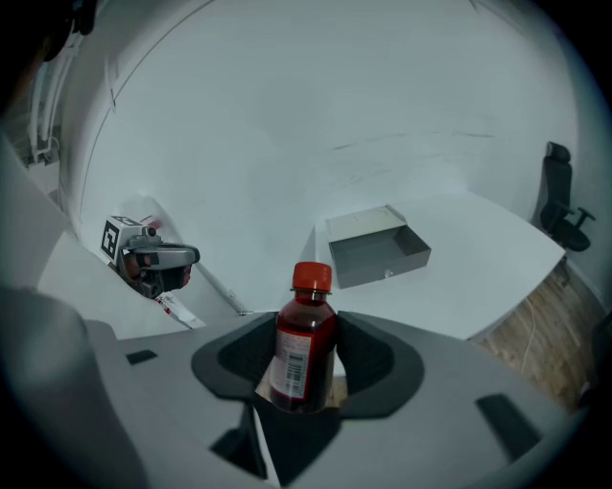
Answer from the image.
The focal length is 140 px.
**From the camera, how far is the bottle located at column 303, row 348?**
81 millimeters.

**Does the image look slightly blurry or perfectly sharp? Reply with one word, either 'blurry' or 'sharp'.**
Blurry

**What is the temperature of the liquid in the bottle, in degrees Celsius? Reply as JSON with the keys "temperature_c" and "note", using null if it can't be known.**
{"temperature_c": null, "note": "The temperature can't be told from the photo."}

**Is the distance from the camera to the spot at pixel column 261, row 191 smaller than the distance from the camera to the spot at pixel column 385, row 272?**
No.

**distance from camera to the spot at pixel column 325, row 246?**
501 millimeters.

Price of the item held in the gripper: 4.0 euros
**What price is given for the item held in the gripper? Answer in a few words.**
4.0 euros

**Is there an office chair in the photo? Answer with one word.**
Yes

